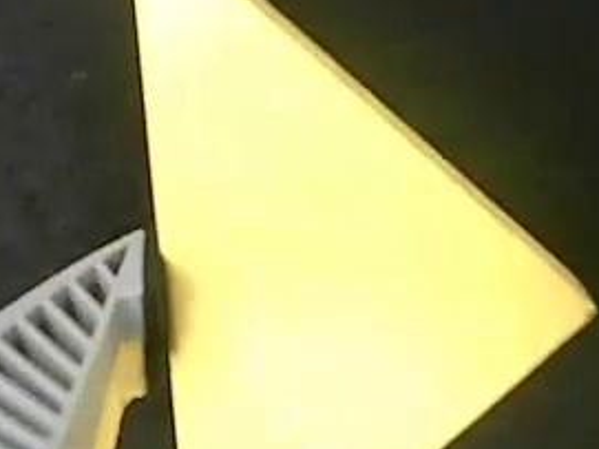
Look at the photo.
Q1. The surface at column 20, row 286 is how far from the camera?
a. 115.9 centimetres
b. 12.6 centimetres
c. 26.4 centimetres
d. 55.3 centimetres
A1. b. 12.6 centimetres

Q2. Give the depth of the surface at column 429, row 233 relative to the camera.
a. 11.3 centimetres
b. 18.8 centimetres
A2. a. 11.3 centimetres

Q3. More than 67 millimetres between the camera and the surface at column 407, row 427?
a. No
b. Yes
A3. b. Yes

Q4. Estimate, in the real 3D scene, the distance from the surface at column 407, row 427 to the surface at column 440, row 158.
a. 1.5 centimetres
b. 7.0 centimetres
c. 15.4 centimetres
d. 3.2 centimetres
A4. d. 3.2 centimetres

